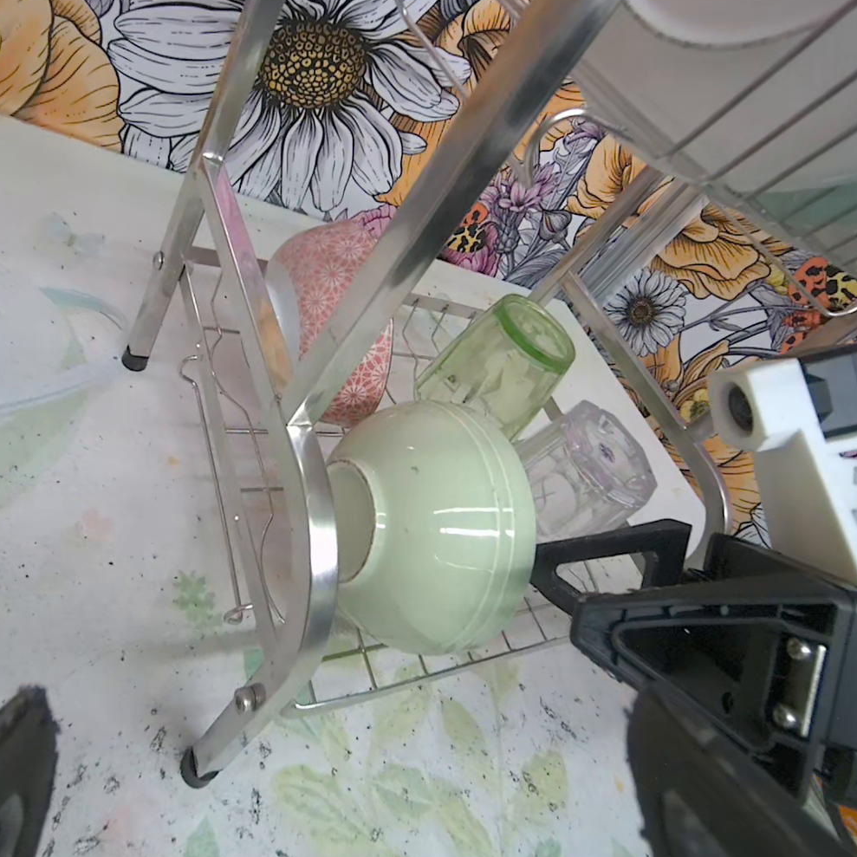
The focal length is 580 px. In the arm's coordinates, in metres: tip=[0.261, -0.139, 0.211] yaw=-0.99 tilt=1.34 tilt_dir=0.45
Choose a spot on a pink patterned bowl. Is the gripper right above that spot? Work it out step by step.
Pink patterned bowl: pixel (316, 263)
Where the gripper would land: below the image
Error right in the image ≈ 0.019 m
Error up in the image ≈ 0.235 m
Image right, in the arm's axes = (cos(yaw), sin(yaw)) = (cos(-0.99), sin(-0.99)) = (0.549, -0.836)
Image up, in the arm's axes = (-sin(yaw), cos(yaw)) = (0.836, 0.549)
Move = error right × image right + error up × image up = 0.019 × (0.549, -0.836) + 0.235 × (0.836, 0.549) = (0.207, 0.113) m
Target = tip + move = (0.261, -0.139) + (0.207, 0.113) = (0.468, -0.026) m
Length of the move = √(0.207² + 0.113²) = 0.236 m
Lined up (within 0.02 m)? 0.236 ≥ 0.02, so no
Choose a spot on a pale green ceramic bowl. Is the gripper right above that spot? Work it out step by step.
Pale green ceramic bowl: pixel (431, 494)
Where the gripper would land: below the image
Error right in the image ≈ 0.078 m
Error up in the image ≈ 0.117 m
Image right, in the arm's axes = (cos(yaw), sin(yaw)) = (cos(-0.99), sin(-0.99)) = (0.549, -0.836)
Image up, in the arm's axes = (-sin(yaw), cos(yaw)) = (0.836, 0.549)
Move = error right × image right + error up × image up = 0.078 × (0.549, -0.836) + 0.117 × (0.836, 0.549) = (0.141, -0.001) m
Target = tip + move = (0.261, -0.139) + (0.141, -0.001) = (0.402, -0.140) m
Length of the move = √(0.141² + (-0.001)²) = 0.141 m
Lined up (within 0.02 m)? 0.141 ≥ 0.02, so no
